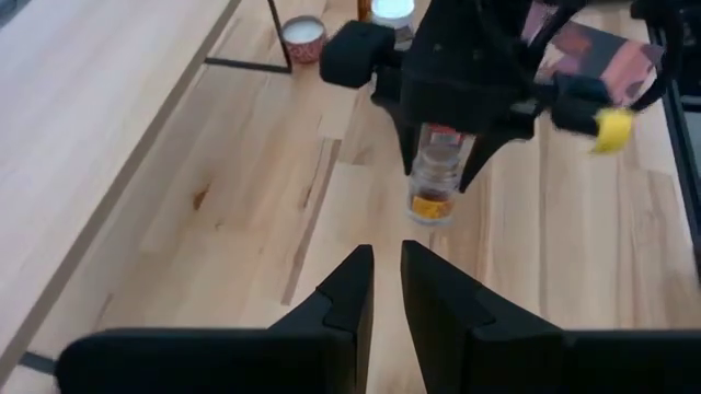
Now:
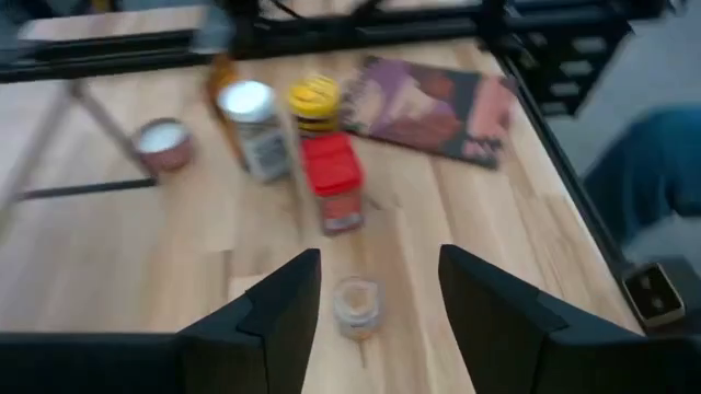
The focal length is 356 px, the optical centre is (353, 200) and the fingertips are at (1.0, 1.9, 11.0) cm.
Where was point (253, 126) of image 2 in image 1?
[389, 32]
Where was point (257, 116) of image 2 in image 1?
[396, 22]
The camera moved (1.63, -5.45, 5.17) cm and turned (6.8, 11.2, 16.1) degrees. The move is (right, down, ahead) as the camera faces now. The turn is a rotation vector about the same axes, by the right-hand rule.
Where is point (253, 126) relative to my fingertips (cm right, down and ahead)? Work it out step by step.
Same point in image 1: (389, 32)
Lens distortion: small
Corrected for the turn = (389, 32) rotated by (-6.8, -11.2, -16.1) degrees = (279, 86)
Parallax in y = 86 - 126 = -40 px
Pixels from centre = 86 - 200 = -114 px
Depth = (focal length × move down - pixels from centre × move ahead) / parallax = (356 × (-5.45) - (-114) × 5.17) / (-40) = (-1940.2 - (-589.38)) / (-40) = -1350.82 / (-40) = 33.8 cm
Right of the camera = (x - centre x) × depth / focal length = (253 - 353) × 33.8 / 356 = -9.5 cm
Down from the camera = (y - centre y) × depth / focal length = (126 - 200) × 33.8 / 356 = -7.0 cm
From the fingertips = (right, down, depth) - fingertips = (-9.5, -7.0, 33.8) - (1.0, 1.9, 11.0) = (-10.5, -8.9, 22.8) cm
Between the fingers? no
